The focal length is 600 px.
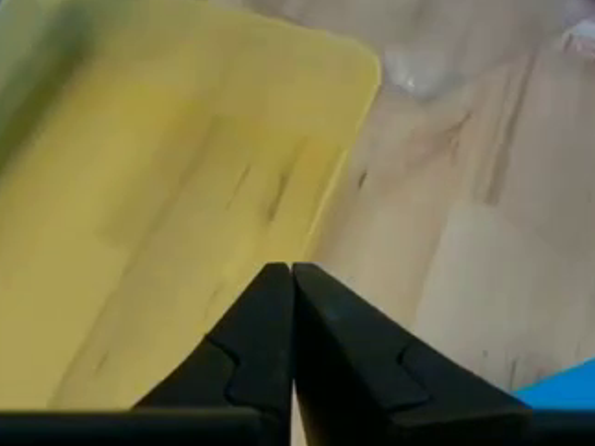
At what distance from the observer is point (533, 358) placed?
264 mm

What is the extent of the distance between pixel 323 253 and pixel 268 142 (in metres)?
0.068

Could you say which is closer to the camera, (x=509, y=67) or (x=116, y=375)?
(x=116, y=375)

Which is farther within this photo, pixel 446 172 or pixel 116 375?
pixel 446 172

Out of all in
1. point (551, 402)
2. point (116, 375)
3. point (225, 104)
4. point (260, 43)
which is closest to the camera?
point (551, 402)

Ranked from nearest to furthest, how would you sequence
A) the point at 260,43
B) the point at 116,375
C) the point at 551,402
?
the point at 551,402 → the point at 116,375 → the point at 260,43

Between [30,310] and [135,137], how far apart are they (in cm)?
10.4

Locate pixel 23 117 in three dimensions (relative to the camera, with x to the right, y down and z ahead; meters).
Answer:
(-0.148, -0.057, 0.306)

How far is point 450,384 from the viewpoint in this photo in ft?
0.215

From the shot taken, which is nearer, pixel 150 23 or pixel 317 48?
pixel 317 48

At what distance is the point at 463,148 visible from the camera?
31.2 cm

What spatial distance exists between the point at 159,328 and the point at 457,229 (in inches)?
5.78

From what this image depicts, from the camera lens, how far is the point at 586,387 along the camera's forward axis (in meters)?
0.228

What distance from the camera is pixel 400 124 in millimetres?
319

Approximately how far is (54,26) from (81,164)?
3.00 inches

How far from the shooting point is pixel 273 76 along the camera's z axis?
0.298 meters

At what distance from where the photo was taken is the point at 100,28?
0.311 metres

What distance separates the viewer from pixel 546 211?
0.296 meters

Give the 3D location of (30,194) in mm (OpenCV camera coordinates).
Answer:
(-137, -14, 295)

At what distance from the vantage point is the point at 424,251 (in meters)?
0.286

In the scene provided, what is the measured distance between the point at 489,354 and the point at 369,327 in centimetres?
20.3

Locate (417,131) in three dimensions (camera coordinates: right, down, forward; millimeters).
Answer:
(62, -48, 317)

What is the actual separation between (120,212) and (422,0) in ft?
0.718
